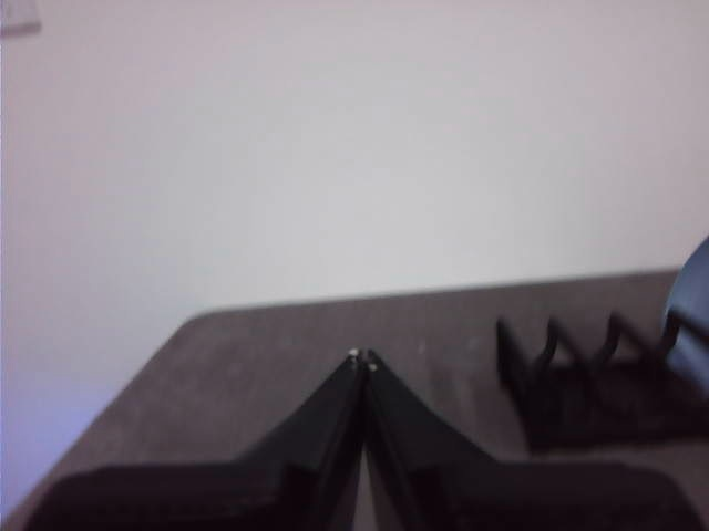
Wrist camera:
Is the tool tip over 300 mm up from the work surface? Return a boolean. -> false
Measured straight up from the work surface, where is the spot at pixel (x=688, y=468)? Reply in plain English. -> The spot at pixel (x=688, y=468) is 0 mm above the work surface.
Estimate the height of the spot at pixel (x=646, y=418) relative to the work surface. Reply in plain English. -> Measured up from the work surface, the spot at pixel (x=646, y=418) is at 18 mm.
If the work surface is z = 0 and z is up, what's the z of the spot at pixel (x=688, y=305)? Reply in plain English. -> The spot at pixel (x=688, y=305) is 70 mm above the work surface.
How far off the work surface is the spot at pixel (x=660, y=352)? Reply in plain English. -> The spot at pixel (x=660, y=352) is 29 mm above the work surface.
